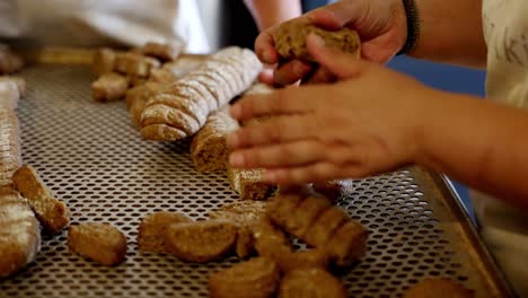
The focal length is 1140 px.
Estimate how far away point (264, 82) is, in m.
1.064
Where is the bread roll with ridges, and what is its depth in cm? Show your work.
Position in the image: (225, 78)
Endpoints: (143, 124), (253, 53)
Size in the image = √((253 - 143)² + (124 - 53)²) = 131 px
Actual size ≈ 11.5 cm
Distance = focal length · actual size / size in the image = 1140 · 11.5 / 131 = 100.1 cm
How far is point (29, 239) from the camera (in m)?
0.780
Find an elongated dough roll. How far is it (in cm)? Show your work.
Position in the image: (207, 88)
Endpoints: (142, 130), (255, 55)
Size in the image = √((255 - 142)² + (130 - 55)²) = 136 px
Actual size ≈ 11.9 cm
Distance = focal length · actual size / size in the image = 1140 · 11.9 / 136 = 99.8 cm
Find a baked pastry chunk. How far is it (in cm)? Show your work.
Position in the image: (301, 31)
Endpoints: (273, 38), (359, 41)
Size in the image = √((359 - 273)² + (41 - 38)²) = 86 px
Actual size ≈ 6.2 cm
Distance = focal length · actual size / size in the image = 1140 · 6.2 / 86 = 82.2 cm
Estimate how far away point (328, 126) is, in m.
0.725
